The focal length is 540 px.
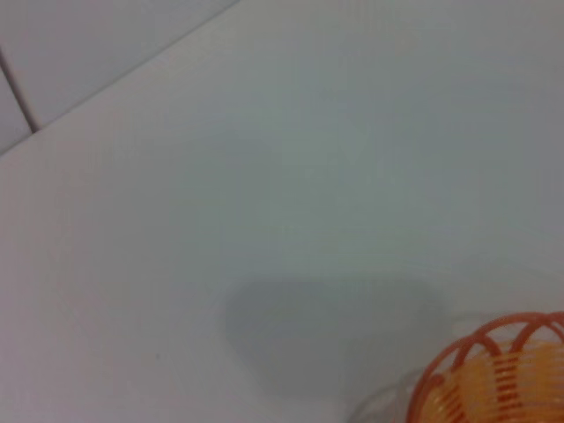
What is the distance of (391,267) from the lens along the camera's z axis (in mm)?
283

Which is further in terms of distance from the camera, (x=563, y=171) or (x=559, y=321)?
(x=563, y=171)

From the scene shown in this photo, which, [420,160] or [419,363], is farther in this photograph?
[420,160]

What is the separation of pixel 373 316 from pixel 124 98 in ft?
0.737

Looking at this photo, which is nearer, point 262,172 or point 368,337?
point 368,337

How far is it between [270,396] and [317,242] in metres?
0.087

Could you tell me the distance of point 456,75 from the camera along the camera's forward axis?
1.231 feet

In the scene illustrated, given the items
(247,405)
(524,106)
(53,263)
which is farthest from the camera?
(524,106)

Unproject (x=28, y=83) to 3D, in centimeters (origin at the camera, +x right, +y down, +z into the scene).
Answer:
(-14.4, -7.6, 31.5)

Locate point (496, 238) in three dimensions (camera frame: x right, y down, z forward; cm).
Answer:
(11.9, 1.3, 29.2)

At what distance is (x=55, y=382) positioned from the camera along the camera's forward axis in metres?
0.252

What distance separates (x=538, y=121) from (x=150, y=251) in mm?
254

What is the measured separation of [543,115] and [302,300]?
0.206 m

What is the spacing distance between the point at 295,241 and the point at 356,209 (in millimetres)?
41

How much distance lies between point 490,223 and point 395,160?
0.218ft

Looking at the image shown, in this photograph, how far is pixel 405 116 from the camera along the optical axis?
0.352 m

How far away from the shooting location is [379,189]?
1.035ft

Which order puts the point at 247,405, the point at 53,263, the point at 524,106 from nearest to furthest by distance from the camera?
the point at 247,405, the point at 53,263, the point at 524,106

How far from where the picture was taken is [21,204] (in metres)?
0.316

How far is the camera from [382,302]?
0.270 meters

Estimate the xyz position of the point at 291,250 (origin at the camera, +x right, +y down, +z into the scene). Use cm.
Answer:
(0.8, 2.0, 29.2)

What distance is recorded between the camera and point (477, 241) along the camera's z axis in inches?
11.46

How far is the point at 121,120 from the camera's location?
35.6cm
